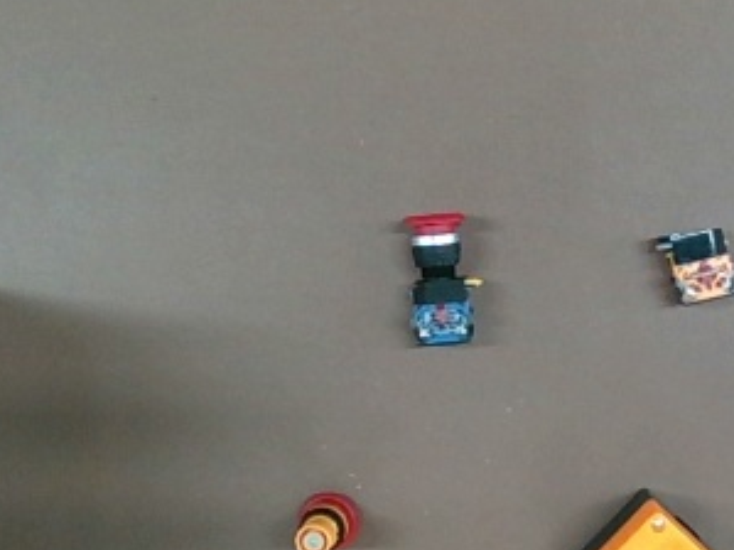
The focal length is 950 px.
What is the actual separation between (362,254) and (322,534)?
173 mm

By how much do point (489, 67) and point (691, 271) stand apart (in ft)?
0.570

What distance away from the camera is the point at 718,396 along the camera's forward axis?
22.31 inches

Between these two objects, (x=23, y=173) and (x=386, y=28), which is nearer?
(x=386, y=28)

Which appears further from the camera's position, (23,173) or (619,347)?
(23,173)

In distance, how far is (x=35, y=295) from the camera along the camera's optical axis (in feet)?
2.099

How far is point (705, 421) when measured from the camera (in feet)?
1.864

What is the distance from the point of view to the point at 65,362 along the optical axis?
63.7cm

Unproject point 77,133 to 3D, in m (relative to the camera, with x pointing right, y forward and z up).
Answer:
(-0.174, 0.633, 0.085)

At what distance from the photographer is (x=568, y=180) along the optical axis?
582mm

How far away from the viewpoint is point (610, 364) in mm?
578

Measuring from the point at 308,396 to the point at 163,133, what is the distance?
0.184 m

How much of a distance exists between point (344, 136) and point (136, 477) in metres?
0.254

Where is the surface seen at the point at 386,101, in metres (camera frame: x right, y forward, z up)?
(0.014, 0.600, 0.104)

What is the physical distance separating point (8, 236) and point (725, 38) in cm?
45.9

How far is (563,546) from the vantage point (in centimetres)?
58.4

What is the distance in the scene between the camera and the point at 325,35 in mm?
607

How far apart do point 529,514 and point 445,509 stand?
0.053 m

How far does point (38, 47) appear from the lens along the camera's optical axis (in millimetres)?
637

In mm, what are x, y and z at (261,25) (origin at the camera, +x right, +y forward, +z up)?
(-61, 613, 149)

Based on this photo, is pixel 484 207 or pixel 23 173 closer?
pixel 484 207
